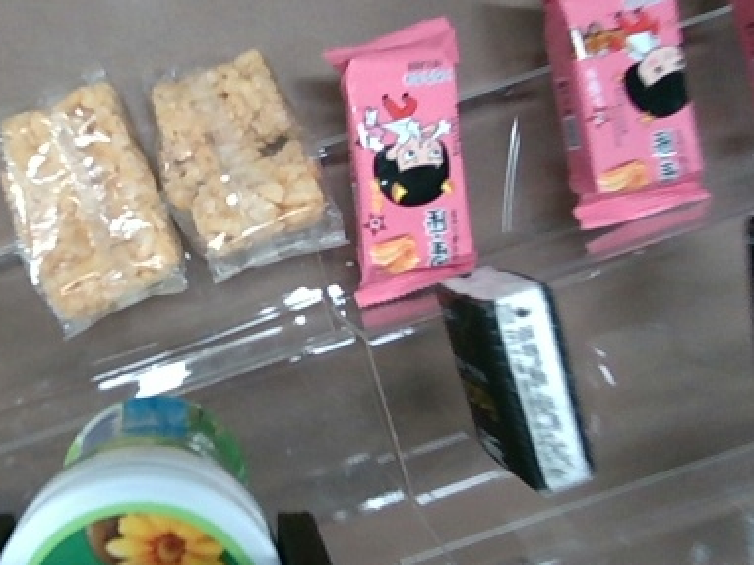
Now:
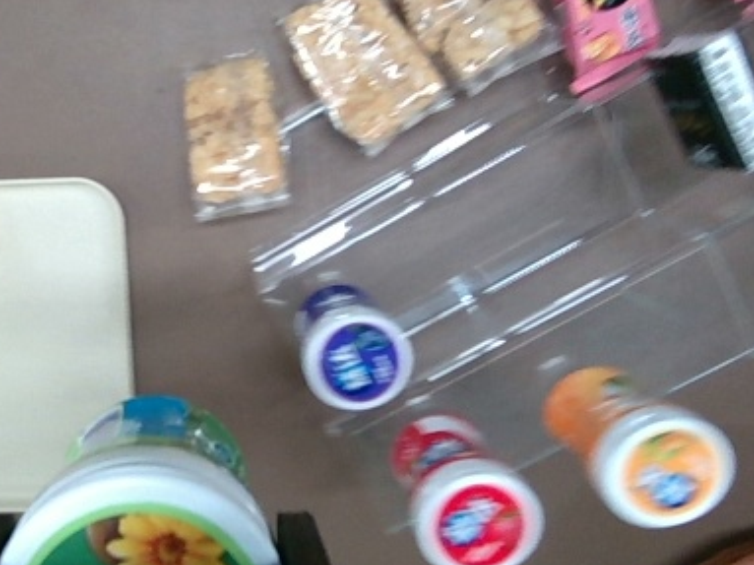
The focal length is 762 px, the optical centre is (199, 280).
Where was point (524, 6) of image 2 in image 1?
[302, 177]
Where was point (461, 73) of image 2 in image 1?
[205, 248]
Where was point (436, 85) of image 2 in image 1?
[165, 258]
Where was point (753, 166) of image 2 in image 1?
[554, 484]
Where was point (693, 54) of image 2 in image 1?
[490, 303]
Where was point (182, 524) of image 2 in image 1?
moved
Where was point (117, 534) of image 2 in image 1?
moved
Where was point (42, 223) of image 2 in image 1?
out of view
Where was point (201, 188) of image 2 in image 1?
out of view
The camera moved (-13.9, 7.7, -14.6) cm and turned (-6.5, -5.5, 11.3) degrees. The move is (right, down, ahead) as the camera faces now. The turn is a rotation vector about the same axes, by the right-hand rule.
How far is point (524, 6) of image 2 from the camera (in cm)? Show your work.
Same point in image 1: (302, 177)
Lens distortion: small
Corrected for the turn = (302, 177) rotated by (6.5, 5.5, -11.3) degrees = (349, 59)
Parallax in x = 349 - 524 = -175 px
Pixels from centre = 349 - 199 = 150 px
Depth = (focal length · move right - pixels from centre · move ahead) / parallax = (762 · (-13.9) - 150 · (-14.6)) / (-175) = (-10591.8 - (-2190)) / (-175) = -8401.8 / (-175) = 48.0 cm
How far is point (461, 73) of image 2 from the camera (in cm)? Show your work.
Same point in image 1: (205, 248)
Lens distortion: small
Corrected for the turn = (205, 248) rotated by (6.5, 5.5, -11.3) degrees = (263, 153)
Parallax in x = 263 - 461 = -198 px
Pixels from centre = 263 - 199 = 64 px
Depth = (focal length · move right - pixels from centre · move ahead) / parallax = (762 · (-13.9) - 64 · (-14.6)) / (-198) = (-10591.8 - (-934.4)) / (-198) = -9657.4 / (-198) = 48.8 cm
